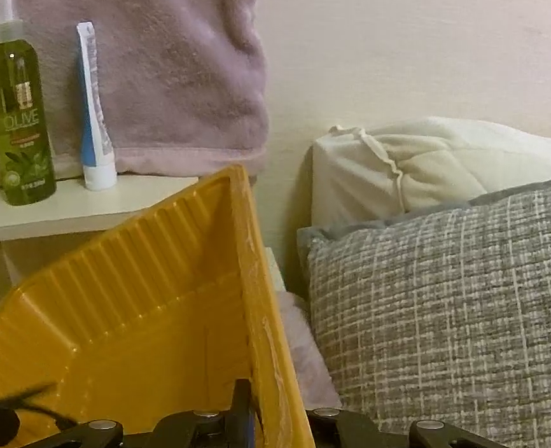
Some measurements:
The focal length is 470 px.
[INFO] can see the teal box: 0.
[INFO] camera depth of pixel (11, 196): 34 cm.
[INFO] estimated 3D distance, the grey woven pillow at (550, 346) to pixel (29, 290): 32 cm.
